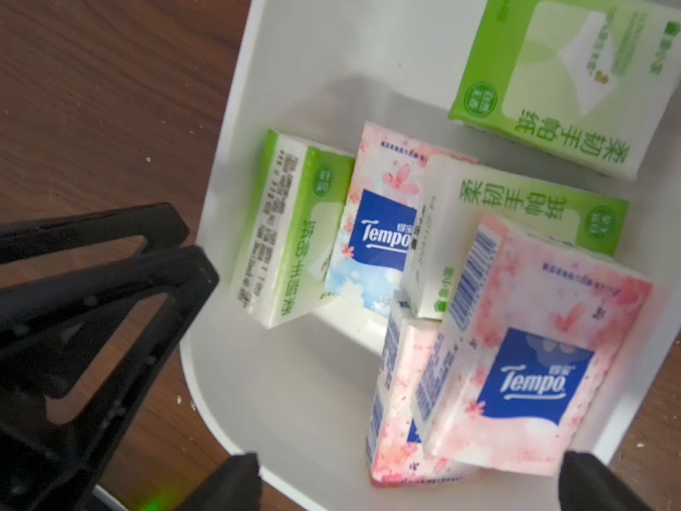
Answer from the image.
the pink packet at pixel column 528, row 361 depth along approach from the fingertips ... 4 centimeters
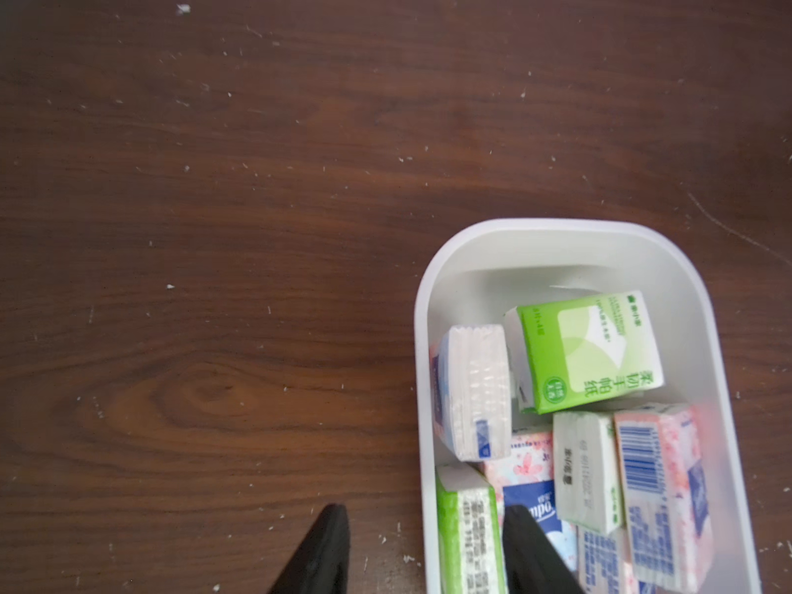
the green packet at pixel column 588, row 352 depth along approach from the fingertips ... 9 centimeters
